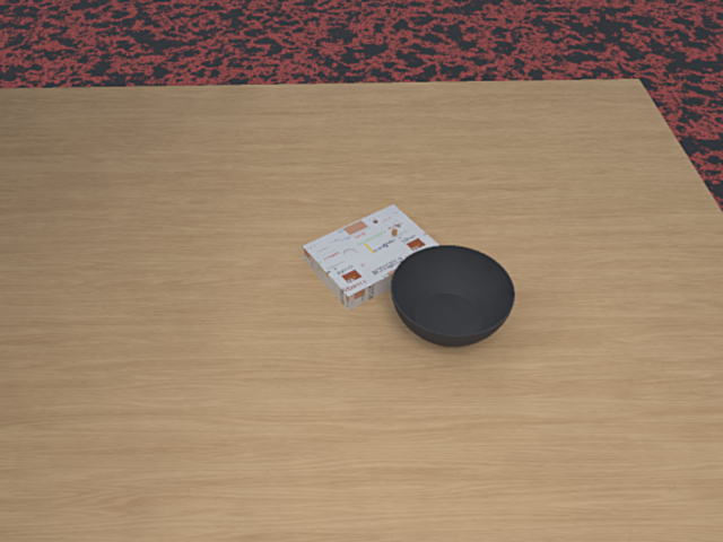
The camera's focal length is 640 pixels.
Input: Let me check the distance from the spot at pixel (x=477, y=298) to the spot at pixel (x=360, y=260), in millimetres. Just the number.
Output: 136
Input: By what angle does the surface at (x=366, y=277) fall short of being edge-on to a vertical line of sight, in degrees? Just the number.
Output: 90
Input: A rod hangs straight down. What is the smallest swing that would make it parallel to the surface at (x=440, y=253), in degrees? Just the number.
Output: 12
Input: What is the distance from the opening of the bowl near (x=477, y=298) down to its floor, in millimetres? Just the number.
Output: 49
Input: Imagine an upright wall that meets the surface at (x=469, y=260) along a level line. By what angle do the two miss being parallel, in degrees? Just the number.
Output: 17
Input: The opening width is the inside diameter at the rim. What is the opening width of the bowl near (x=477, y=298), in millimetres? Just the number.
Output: 124
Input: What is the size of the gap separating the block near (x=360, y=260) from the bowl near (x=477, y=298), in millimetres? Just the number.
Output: 16
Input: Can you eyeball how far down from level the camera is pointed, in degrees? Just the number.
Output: 46
